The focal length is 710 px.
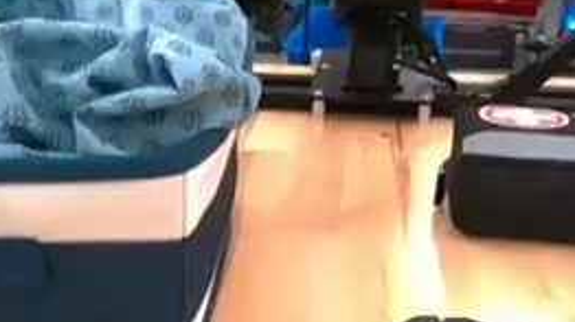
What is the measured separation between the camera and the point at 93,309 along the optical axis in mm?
299

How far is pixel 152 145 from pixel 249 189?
0.291m

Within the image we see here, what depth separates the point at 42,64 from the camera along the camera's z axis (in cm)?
28.0

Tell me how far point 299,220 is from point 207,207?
20.5 centimetres

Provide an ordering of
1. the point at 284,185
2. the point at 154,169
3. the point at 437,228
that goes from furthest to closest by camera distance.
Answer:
1. the point at 284,185
2. the point at 437,228
3. the point at 154,169

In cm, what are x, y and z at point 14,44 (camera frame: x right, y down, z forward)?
(-9.6, -4.1, 27.4)

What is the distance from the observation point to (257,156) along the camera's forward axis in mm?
636

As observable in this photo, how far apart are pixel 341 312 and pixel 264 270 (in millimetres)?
68

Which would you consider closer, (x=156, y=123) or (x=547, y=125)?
(x=156, y=123)

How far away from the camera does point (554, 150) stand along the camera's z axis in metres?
0.466

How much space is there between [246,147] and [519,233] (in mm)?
276

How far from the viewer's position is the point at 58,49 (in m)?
0.280

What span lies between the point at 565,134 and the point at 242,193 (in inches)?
9.73

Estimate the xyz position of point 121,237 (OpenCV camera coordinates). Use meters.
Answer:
(-0.062, 0.030, 0.282)

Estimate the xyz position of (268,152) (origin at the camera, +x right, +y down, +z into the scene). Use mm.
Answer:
(-14, -7, 648)

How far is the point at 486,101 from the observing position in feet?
2.379

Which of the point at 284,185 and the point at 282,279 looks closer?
the point at 282,279

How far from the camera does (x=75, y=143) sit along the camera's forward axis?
0.907ft

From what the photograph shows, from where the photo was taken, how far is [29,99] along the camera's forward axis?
279 millimetres

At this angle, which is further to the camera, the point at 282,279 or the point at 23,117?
the point at 282,279

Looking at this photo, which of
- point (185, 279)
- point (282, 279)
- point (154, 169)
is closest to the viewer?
point (154, 169)

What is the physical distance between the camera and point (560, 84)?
31.54 inches

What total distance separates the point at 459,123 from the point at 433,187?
0.062 meters
